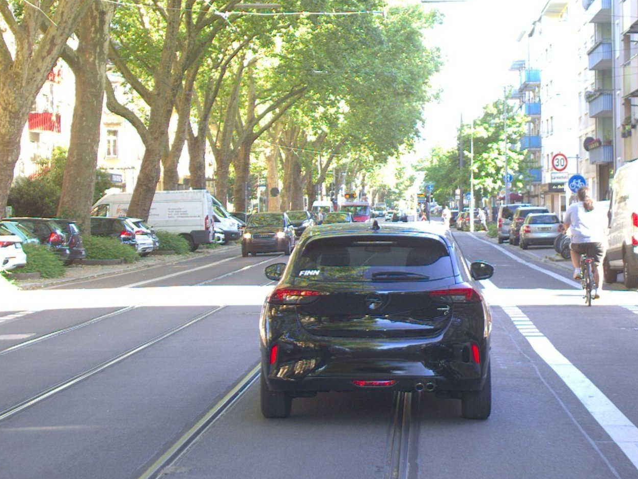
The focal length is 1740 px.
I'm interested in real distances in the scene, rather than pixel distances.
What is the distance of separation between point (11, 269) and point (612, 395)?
2301 centimetres

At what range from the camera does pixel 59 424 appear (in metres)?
12.8

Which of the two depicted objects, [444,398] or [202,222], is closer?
[444,398]

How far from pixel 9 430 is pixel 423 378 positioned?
2.99m

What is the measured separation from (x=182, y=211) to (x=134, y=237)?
14241mm

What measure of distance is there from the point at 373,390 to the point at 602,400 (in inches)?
129

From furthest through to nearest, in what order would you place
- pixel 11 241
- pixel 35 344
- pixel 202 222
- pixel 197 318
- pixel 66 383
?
1. pixel 202 222
2. pixel 11 241
3. pixel 197 318
4. pixel 35 344
5. pixel 66 383

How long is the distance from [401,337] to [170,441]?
1720 mm

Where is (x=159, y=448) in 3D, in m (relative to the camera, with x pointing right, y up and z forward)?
(-1.04, -1.35, 11.39)

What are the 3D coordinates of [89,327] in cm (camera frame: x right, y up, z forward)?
(-302, -116, 2307)

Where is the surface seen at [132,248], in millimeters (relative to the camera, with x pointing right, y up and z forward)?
(-5764, -295, 54053)

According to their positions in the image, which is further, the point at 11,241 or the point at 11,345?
the point at 11,241

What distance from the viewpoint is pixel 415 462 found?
10.8 m

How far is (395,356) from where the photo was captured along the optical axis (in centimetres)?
1192

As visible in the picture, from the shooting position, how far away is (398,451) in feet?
36.9

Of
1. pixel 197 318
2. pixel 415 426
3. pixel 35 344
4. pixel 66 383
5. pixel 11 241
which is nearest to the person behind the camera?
pixel 415 426

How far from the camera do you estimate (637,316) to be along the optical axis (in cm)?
2474

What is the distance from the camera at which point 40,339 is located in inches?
842

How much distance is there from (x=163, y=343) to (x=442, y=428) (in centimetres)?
837

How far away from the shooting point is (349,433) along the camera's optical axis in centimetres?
1201

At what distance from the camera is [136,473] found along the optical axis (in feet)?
33.9

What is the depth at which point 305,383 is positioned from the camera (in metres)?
12.0

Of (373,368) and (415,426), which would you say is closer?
(373,368)
